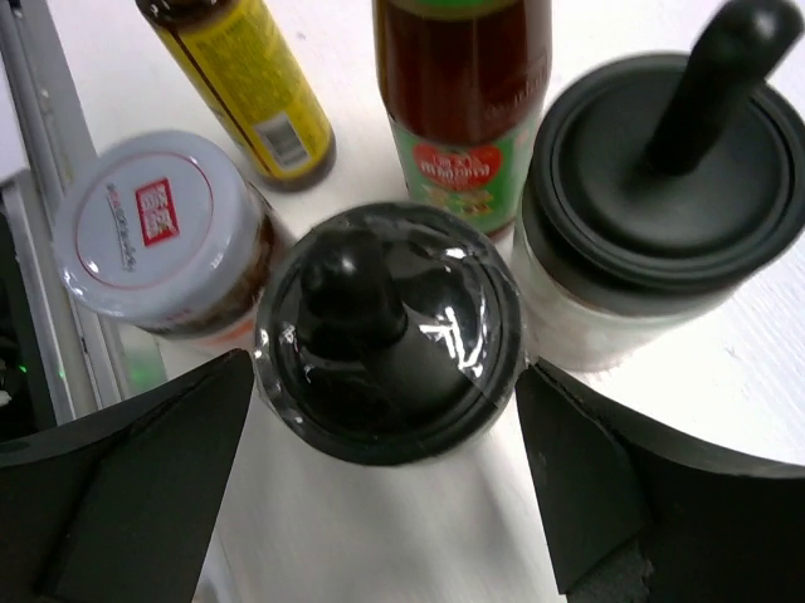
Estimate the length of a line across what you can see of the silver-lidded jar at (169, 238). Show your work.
Actual span ≈ 5.8 cm
Endpoints: (136, 324), (207, 141)
Apparent span = √((207 − 136)² + (324 − 141)²) = 196 px
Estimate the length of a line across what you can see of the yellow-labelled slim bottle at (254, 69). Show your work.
Actual span ≈ 3.7 cm
Endpoints: (207, 103), (287, 46)
Apparent span = √((287 − 207)² + (103 − 46)²) = 98 px
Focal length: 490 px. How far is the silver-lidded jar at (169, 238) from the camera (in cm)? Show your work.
Distance = focal length × actual span / apparent span = 490 × 5.8 / 196 = 14.5 cm
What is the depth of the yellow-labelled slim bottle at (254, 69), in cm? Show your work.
Distance = focal length × actual span / apparent span = 490 × 3.7 / 98 = 18.5 cm
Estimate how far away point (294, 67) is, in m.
0.191
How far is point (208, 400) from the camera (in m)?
0.119
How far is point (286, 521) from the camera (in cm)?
20.4
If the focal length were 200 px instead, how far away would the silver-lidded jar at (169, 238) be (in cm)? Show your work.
Distance = focal length × actual span / apparent span = 200 × 5.8 / 196 = 5.9 cm
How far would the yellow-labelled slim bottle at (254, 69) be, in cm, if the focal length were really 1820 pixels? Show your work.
Distance = focal length × actual span / apparent span = 1820 × 3.7 / 98 = 68.7 cm
